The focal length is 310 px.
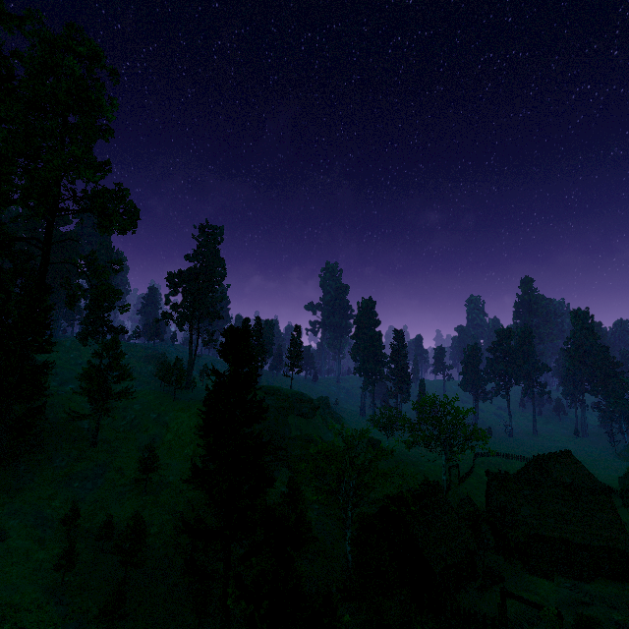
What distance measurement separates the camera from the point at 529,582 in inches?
1233

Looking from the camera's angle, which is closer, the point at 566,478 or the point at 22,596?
the point at 22,596

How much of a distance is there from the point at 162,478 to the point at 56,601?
62.1 feet

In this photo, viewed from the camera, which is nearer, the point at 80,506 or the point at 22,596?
the point at 22,596

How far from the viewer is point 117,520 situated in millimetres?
36719

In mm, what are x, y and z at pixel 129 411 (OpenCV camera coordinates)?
(-35068, 18324, 59531)

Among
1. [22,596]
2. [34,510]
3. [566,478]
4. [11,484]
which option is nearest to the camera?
[22,596]

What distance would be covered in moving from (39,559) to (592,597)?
2051 inches

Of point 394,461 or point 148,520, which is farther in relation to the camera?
point 394,461

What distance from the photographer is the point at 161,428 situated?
55750mm

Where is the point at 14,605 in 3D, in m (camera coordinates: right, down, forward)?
(-23.20, 22.51, 24.30)

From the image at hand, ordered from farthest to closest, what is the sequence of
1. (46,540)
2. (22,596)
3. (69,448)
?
1. (69,448)
2. (46,540)
3. (22,596)

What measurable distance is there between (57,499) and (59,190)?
4081 cm

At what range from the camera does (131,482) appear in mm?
42469

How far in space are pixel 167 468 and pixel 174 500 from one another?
7406mm

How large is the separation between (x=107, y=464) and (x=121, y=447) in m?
5.75

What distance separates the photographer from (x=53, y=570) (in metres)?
27.6

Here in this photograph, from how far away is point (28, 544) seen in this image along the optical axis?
3067 cm

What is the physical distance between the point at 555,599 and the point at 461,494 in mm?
22949

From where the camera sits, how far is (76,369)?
251 feet

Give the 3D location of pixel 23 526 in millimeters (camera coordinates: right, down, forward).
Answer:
(-30403, 22097, 32812)

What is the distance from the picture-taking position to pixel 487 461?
231 feet

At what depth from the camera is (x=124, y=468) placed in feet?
147
